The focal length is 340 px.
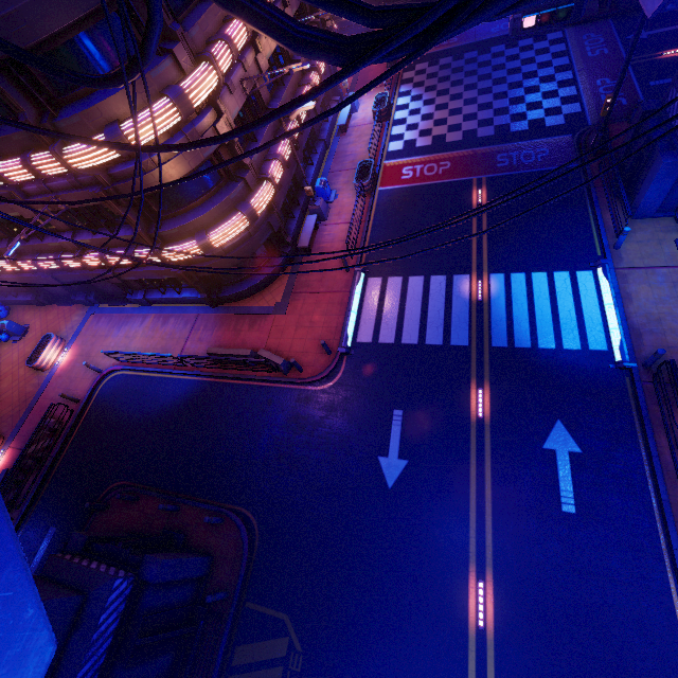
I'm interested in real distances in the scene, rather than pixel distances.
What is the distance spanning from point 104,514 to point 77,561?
5055 mm

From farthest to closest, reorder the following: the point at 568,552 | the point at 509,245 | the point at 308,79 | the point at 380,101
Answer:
the point at 380,101
the point at 308,79
the point at 509,245
the point at 568,552

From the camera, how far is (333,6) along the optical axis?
252 centimetres

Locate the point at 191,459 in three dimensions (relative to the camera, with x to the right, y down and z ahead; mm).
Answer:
(-6587, 5359, 15109)

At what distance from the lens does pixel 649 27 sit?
840 inches

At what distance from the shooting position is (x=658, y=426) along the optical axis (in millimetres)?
10844

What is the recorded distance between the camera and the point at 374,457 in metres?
13.0

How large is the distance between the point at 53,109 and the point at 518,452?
1923 centimetres

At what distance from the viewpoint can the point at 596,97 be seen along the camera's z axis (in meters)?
19.5

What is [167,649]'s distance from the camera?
1075cm

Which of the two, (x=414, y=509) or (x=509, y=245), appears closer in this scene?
(x=414, y=509)

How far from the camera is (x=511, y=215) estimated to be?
16938 mm

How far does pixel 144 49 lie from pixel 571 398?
47.0 feet

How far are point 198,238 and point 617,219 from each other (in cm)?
1807

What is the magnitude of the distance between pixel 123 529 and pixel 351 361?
38.8ft

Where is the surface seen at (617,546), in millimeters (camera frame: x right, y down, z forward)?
(8088, 6023, 9859)

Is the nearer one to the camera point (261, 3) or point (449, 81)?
point (261, 3)

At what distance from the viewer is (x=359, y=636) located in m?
10.5

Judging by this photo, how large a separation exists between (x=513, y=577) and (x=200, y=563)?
1028 centimetres

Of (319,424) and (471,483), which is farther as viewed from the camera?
(319,424)

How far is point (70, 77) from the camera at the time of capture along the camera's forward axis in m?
3.39

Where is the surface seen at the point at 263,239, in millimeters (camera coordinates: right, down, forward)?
(-3823, -4999, 17109)

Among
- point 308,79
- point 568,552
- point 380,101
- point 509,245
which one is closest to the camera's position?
point 568,552
